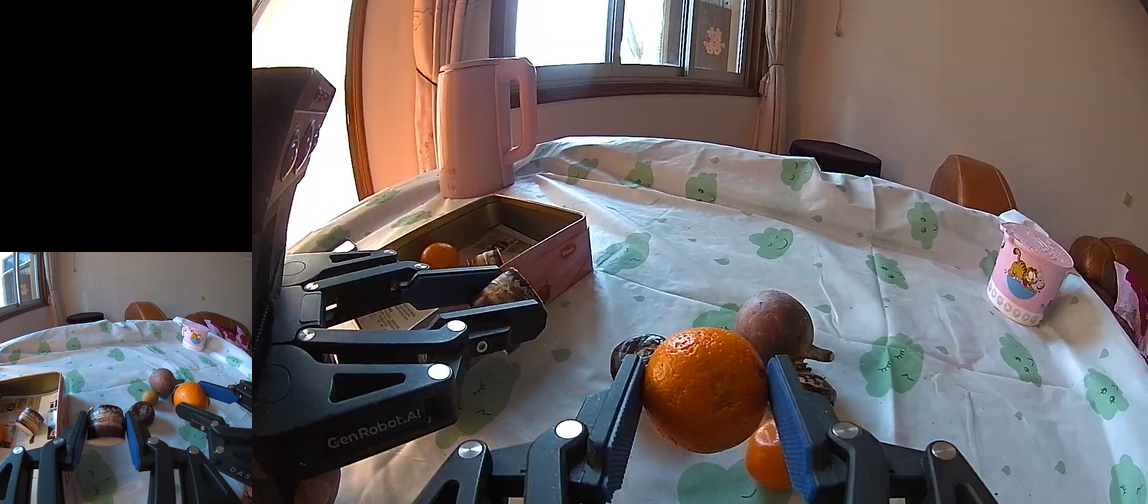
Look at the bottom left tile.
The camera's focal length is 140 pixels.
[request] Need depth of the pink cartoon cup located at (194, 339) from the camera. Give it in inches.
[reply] 16.1
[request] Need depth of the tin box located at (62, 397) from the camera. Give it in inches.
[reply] 6.5
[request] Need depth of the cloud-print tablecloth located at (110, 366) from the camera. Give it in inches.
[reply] 12.2
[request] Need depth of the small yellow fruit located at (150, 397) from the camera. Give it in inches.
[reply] 8.1
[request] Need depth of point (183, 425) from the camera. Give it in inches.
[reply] 7.2
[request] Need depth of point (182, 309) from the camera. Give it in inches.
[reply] 90.3
